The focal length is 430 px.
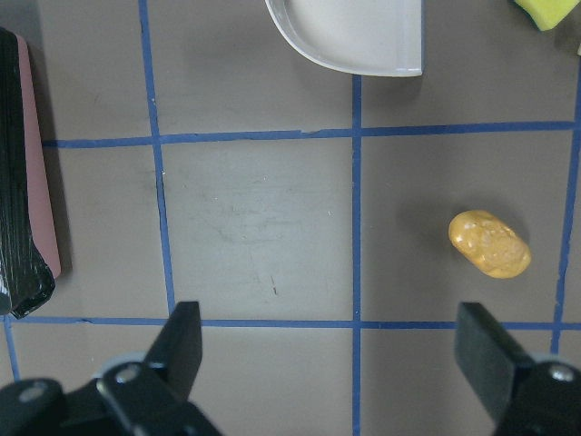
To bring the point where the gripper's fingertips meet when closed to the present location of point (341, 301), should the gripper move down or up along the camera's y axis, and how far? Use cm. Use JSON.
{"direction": "down", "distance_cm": 6.6}

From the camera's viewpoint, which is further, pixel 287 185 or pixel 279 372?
pixel 279 372

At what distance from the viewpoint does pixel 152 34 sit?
0.475 meters

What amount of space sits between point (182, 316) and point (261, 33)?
40.7 cm

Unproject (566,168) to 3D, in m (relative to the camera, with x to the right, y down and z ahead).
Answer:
(0.297, -0.053, 0.468)

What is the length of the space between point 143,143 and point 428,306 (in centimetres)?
39.3

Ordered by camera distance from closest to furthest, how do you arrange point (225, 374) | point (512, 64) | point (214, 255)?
1. point (512, 64)
2. point (214, 255)
3. point (225, 374)

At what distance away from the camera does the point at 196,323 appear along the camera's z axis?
0.450 feet

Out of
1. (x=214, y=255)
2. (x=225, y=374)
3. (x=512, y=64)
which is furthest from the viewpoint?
(x=225, y=374)

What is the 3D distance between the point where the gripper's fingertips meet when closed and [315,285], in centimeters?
36.5

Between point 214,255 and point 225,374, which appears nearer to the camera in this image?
point 214,255

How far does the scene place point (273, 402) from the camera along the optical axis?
1.841 ft

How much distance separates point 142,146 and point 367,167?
0.265m

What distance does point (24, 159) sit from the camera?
0.475m

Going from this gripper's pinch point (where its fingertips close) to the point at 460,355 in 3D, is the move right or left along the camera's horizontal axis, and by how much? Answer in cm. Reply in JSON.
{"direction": "right", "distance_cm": 4.2}

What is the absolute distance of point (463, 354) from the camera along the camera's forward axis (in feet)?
0.451

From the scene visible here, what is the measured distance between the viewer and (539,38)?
0.443 m

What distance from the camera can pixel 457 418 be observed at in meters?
0.543

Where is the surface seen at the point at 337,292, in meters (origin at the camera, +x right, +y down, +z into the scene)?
(0.048, 0.093, 0.521)

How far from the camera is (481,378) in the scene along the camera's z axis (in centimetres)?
12.4

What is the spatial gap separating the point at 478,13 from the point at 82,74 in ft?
1.460

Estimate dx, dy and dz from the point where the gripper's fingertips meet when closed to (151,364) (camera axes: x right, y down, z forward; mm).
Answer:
(-48, -1, -52)

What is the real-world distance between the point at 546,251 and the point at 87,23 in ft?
1.919

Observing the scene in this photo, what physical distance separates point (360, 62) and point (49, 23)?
14.05 inches

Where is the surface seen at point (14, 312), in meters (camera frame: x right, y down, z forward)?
(-0.326, 0.110, 0.486)

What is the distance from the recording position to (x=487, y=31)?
44.6cm
